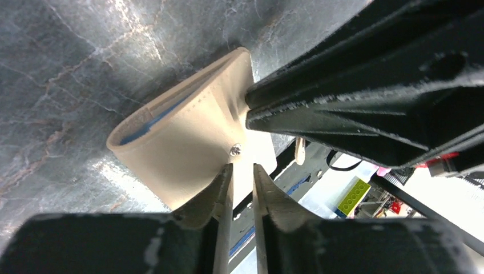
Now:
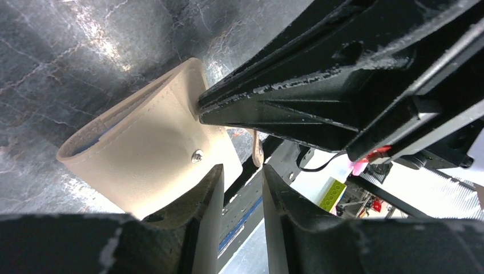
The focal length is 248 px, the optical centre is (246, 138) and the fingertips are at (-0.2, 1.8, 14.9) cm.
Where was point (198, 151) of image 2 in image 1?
[237, 145]
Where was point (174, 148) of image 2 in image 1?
[216, 141]
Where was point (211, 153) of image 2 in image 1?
[251, 147]
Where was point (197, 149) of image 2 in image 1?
[237, 142]
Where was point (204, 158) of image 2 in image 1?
[243, 153]
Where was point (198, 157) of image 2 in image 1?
[237, 151]
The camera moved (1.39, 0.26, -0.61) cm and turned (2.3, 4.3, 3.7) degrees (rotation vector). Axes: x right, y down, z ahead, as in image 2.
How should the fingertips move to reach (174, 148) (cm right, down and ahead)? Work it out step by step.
Match in image 1: (216, 141)
Lens distortion: small
With the camera's turn undone = (216, 141) rotated by (-2.3, -4.3, -3.7) degrees = (197, 154)
Parallax in x = 197 - 174 = 23 px
Pixels from centre = 197 - 246 = -49 px
Depth = (focal length * move right - pixels from centre * move ahead) / parallax = (248 * 1.39 - (-49) * (-0.61)) / 23 = (344.72 - 29.89) / 23 = 314.83 / 23 = 13.7 cm
Right of the camera = (x - centre x) * depth / focal length = (174 - 246) * 13.7 / 248 = -4.0 cm
Down from the camera = (y - centre y) * depth / focal length = (148 - 138) * 13.7 / 248 = 0.6 cm
Offset = (right, down, depth) - fingertips = (-4.0, 0.6, 13.7) - (-0.2, 1.8, 14.9) = (-3.8, -1.2, -1.2) cm
Is that point where the fingertips would close? maybe
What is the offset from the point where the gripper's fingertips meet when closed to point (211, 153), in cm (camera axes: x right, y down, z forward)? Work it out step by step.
Match in image 1: (251, 147)
Lens distortion: small
With the camera's turn undone = (251, 147) rotated by (-2.3, -4.3, -3.7) degrees = (233, 157)
Parallax in x = 233 - 211 = 22 px
Pixels from centre = 233 - 246 = -13 px
Depth = (focal length * move right - pixels from centre * move ahead) / parallax = (248 * 1.39 - (-13) * (-0.61)) / 22 = (344.72 - 7.93) / 22 = 336.79 / 22 = 15.3 cm
Right of the camera = (x - centre x) * depth / focal length = (211 - 246) * 15.3 / 248 = -2.2 cm
Down from the camera = (y - centre y) * depth / focal length = (153 - 138) * 15.3 / 248 = 0.9 cm
Offset = (right, down, depth) - fingertips = (-2.2, 0.9, 15.3) - (-0.2, 1.8, 14.9) = (-2.0, -0.9, 0.4) cm
Is that point where the fingertips would close? maybe
